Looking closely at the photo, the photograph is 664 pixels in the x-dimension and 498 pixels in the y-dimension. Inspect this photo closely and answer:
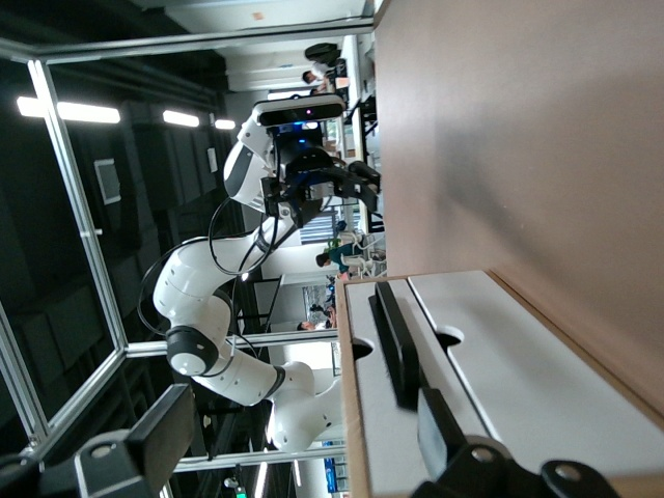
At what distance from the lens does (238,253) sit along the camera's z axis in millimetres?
697

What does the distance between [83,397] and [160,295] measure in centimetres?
98.4

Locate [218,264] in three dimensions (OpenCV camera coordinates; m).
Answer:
(-0.201, 0.023, 0.696)

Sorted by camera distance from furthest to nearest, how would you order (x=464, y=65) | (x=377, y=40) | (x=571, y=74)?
(x=377, y=40)
(x=464, y=65)
(x=571, y=74)

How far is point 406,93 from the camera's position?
94.6 cm

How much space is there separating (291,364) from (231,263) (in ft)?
1.480

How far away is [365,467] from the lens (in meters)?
0.235

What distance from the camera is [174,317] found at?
74.7cm

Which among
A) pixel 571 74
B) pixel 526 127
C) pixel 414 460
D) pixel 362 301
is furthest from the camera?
pixel 362 301

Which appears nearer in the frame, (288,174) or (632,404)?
(632,404)

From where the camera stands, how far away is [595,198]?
0.302m

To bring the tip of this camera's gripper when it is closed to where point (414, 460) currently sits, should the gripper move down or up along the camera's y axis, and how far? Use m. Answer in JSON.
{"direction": "down", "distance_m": 0.064}

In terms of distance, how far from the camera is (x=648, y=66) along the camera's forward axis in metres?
0.242

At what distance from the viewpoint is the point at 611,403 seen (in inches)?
10.34

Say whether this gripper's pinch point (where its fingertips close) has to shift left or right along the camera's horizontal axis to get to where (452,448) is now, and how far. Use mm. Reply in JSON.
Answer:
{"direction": "right", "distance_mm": 44}

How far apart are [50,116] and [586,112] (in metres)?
1.665

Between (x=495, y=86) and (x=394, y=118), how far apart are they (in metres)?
0.707

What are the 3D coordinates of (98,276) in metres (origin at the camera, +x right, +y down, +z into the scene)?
(-0.948, 0.103, 1.597)

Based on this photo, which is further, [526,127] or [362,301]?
[362,301]

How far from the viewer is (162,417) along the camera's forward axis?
12.5cm

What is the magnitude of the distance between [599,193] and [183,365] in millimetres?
708

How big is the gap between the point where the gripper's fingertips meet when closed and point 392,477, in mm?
103

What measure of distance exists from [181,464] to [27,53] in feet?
5.227

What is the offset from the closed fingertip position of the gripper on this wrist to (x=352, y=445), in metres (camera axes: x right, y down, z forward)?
(0.022, 0.064, 0.089)

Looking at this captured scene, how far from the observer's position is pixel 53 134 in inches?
56.35

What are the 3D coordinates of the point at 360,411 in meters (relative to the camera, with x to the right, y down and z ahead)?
(0.018, 0.113, 0.282)

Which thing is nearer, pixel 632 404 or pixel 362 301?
pixel 632 404
